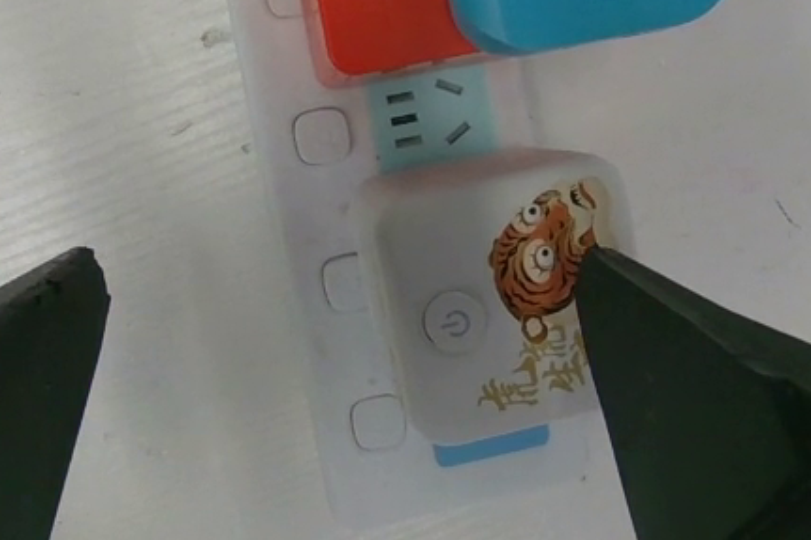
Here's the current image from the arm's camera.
The fingertips would come level with the teal outlet at pixel column 428, row 106 after a forward move of 3 in.
To line up with the teal outlet at pixel column 428, row 106, the gripper must shift right.
